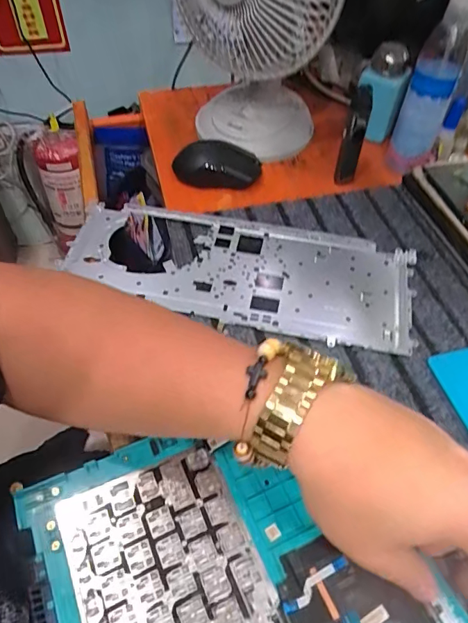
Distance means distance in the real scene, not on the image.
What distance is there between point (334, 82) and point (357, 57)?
4.7 centimetres

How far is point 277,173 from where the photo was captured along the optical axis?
0.561m

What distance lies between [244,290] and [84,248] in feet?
0.579

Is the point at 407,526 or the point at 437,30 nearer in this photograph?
the point at 407,526

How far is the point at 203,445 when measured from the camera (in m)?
0.329

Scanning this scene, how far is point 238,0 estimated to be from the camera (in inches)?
18.56

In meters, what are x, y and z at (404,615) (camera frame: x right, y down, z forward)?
(0.101, 0.181, 0.269)

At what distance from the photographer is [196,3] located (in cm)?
56.2

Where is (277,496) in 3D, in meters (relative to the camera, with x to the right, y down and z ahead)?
(0.030, 0.127, 0.311)

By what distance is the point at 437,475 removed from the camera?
0.229 m

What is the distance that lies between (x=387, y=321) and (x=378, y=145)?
11.67 inches

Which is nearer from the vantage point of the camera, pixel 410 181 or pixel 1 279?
pixel 1 279

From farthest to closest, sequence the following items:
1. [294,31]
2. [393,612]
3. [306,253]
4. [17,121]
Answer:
[17,121]
[294,31]
[306,253]
[393,612]

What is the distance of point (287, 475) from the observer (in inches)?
12.52

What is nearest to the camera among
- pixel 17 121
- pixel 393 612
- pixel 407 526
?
pixel 407 526

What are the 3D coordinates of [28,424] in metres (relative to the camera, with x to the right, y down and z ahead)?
(-0.243, 0.133, 0.533)

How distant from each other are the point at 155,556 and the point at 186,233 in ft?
1.004

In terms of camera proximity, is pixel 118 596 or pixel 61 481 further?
pixel 61 481

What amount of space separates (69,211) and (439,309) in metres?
1.278

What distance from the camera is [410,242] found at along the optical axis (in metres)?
0.484

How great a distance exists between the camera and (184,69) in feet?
2.383

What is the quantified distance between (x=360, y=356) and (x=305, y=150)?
31.4 cm

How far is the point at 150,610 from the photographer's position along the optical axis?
269 mm
